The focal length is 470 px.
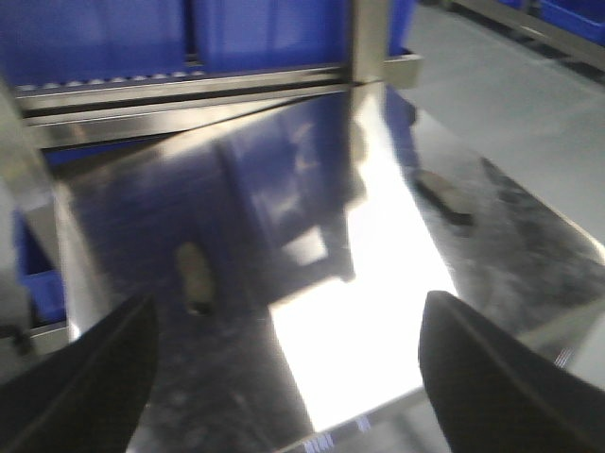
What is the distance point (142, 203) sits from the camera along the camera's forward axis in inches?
25.78

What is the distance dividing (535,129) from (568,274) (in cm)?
187.1

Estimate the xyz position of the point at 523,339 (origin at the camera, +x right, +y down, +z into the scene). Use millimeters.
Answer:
(237, 137, 481)

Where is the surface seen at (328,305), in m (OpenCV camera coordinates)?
(0.041, 0.110, 0.514)

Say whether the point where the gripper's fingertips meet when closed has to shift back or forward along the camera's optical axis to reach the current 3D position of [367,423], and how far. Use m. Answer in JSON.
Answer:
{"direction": "forward", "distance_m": 0.302}

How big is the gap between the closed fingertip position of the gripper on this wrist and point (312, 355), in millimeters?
369

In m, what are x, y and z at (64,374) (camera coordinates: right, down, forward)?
(-0.038, 0.029, 0.080)

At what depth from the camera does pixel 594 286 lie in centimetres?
52.4

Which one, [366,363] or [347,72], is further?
[347,72]

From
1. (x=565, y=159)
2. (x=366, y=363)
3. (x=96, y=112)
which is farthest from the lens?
(x=565, y=159)

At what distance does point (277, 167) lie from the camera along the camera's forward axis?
71.2 cm

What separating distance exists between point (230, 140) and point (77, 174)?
238mm

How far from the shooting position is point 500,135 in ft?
7.055

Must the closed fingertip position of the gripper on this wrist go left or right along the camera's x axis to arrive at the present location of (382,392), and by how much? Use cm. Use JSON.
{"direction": "right", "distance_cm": 8.5}

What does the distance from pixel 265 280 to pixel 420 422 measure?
2.789 ft

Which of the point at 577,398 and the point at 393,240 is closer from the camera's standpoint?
the point at 577,398

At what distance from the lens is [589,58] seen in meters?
2.466

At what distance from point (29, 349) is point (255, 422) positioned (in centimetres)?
118.1

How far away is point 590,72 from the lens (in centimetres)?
255.4

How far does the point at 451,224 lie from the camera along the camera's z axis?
0.605 metres

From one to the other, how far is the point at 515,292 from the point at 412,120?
367 mm

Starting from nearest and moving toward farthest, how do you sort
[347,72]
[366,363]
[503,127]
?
[366,363]
[347,72]
[503,127]

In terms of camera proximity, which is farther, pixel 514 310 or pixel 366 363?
pixel 514 310

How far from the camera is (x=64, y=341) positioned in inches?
40.96

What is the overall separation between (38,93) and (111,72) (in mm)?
146

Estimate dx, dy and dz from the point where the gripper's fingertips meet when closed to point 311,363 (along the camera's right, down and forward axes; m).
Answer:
(0.020, 0.127, 0.342)

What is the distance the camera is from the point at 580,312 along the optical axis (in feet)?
1.648
